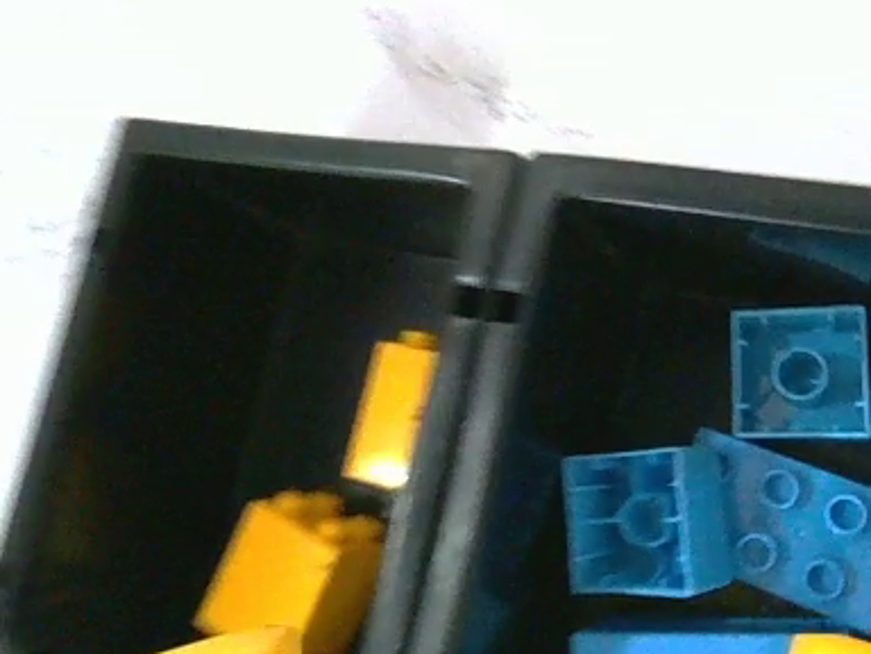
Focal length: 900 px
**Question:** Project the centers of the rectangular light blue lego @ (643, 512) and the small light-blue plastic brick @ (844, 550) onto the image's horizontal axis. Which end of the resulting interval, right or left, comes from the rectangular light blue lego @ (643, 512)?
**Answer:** left

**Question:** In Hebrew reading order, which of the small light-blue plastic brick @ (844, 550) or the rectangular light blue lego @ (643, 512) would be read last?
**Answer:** the rectangular light blue lego

